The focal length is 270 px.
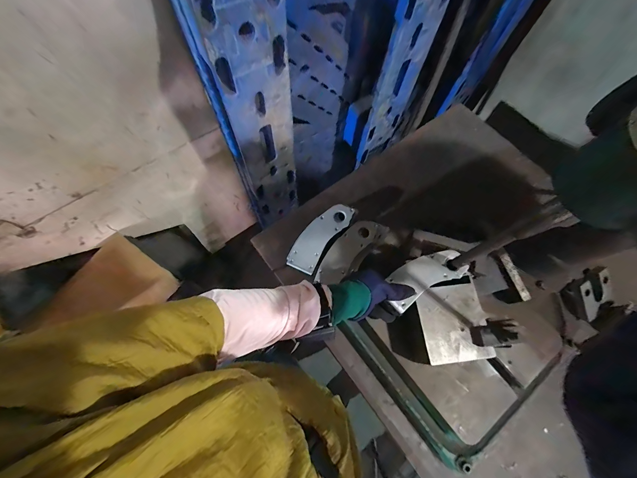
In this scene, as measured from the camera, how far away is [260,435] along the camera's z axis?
20.3 centimetres

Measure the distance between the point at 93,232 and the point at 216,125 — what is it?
45.2 centimetres

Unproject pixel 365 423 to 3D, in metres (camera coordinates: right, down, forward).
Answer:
(0.200, 0.781, 1.140)

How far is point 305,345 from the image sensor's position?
1215 mm

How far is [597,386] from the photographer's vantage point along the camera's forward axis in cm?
14.3

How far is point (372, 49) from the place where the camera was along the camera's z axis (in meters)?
0.75

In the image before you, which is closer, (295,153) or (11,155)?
(11,155)

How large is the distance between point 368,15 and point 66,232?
3.093ft

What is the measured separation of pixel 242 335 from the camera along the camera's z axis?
0.36m

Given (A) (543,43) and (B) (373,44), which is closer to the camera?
(B) (373,44)

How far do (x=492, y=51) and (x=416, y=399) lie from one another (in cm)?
109.5

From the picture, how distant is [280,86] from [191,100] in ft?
0.76

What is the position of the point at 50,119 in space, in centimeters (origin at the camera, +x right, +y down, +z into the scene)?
(-49.6, -22.1, 49.7)

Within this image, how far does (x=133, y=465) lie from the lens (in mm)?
151

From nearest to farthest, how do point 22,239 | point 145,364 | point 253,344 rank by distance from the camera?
point 145,364 → point 253,344 → point 22,239

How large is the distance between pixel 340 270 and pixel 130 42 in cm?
62.2

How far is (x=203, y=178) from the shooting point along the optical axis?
2.875ft

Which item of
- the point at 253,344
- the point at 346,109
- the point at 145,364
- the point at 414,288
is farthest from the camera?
the point at 346,109

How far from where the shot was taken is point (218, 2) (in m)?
0.37

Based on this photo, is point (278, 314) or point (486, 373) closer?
point (278, 314)

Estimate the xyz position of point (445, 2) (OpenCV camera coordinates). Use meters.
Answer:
(0.287, -0.532, 0.606)

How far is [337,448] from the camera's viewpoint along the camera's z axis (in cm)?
32.8

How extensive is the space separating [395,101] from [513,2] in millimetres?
396
